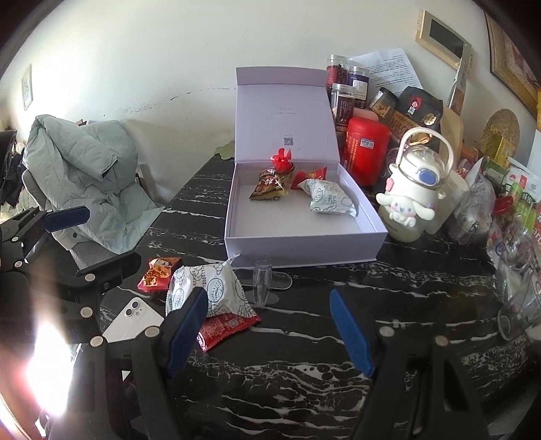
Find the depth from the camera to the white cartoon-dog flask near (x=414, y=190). Approx. 0.249 m.
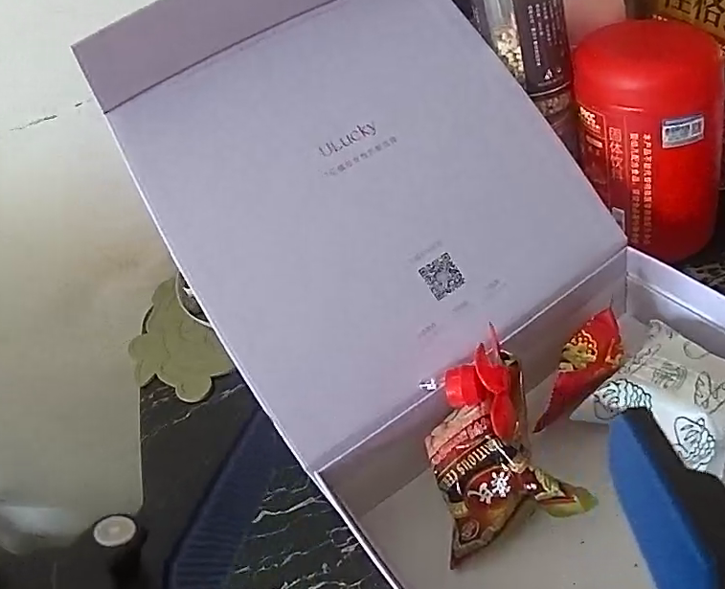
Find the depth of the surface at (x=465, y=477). Approx. 0.263 m.
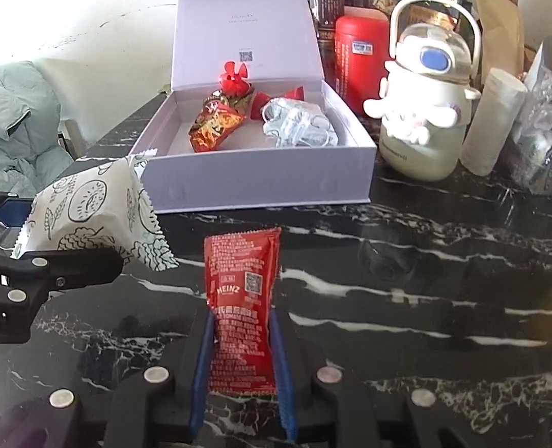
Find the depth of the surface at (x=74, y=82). Approx. 0.723 m.
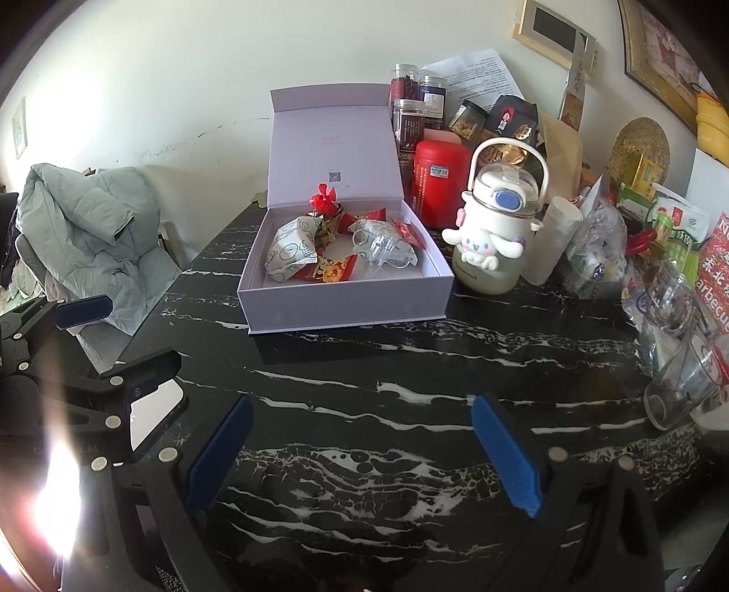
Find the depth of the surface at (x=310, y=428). Approx. 0.220 m.
